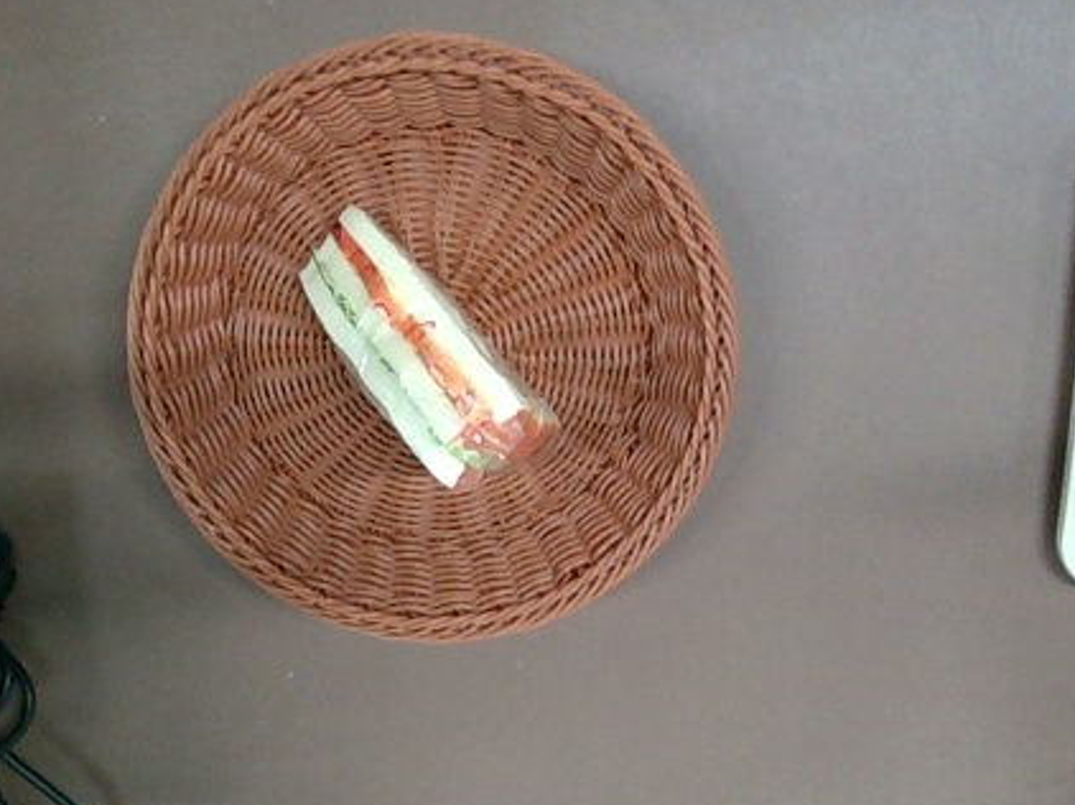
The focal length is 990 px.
In the real world, how wide is the basket near column 520, row 182?
I'd put it at 288 mm.
What's the camera depth reading for the basket near column 520, row 182?
Its depth is about 492 mm.
